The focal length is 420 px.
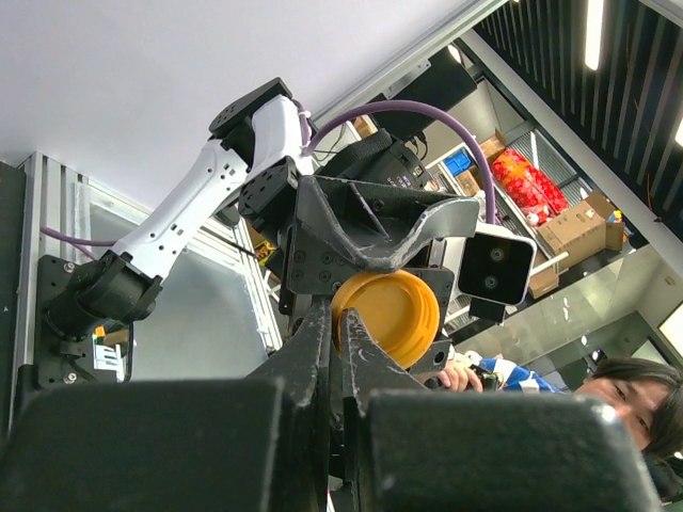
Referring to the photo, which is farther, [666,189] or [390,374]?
[666,189]

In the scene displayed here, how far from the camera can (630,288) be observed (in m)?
3.88

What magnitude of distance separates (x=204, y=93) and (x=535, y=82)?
14.355 ft

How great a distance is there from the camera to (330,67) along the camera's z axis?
2.540 feet

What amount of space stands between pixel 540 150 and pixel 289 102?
424.3cm

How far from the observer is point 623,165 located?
385.1 cm

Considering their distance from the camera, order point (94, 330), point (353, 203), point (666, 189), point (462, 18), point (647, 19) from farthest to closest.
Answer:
point (666, 189) > point (647, 19) > point (462, 18) > point (94, 330) > point (353, 203)

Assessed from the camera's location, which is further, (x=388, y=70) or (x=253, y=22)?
(x=388, y=70)

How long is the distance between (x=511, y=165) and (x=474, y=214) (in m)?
3.75

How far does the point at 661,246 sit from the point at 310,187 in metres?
4.44

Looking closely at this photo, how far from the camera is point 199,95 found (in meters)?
0.72

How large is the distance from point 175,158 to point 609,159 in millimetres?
4276

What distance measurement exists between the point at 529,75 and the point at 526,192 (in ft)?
4.92

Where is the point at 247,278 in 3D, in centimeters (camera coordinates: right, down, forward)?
(-24.6, 4.9, 106.7)

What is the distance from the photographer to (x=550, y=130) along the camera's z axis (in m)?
4.08

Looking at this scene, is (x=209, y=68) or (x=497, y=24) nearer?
(x=209, y=68)

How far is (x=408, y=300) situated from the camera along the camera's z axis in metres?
0.16

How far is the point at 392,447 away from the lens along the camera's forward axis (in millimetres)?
34

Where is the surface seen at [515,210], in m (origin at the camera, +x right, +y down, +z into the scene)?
(1.438, -0.410, 3.448)

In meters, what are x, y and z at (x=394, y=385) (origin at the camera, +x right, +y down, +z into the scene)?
(0.010, 0.024, 0.080)

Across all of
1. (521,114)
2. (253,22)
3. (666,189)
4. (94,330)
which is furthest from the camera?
(521,114)

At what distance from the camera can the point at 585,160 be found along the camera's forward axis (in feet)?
12.91

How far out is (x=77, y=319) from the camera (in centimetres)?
52.2
